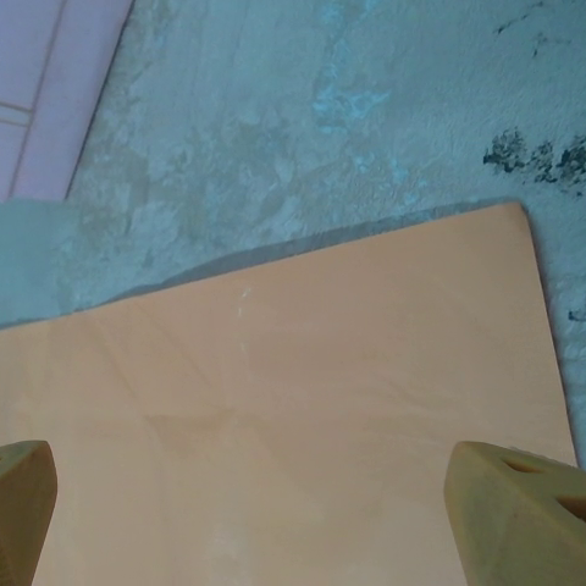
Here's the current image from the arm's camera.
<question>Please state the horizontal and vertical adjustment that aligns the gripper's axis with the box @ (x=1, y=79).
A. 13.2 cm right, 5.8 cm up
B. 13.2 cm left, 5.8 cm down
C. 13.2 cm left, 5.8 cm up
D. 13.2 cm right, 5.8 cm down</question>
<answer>C.</answer>
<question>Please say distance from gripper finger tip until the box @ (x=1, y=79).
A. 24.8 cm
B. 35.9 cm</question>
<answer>A.</answer>
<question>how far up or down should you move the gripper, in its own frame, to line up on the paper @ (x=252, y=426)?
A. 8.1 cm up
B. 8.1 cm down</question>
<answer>B.</answer>
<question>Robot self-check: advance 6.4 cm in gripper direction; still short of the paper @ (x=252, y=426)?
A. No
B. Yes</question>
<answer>B.</answer>
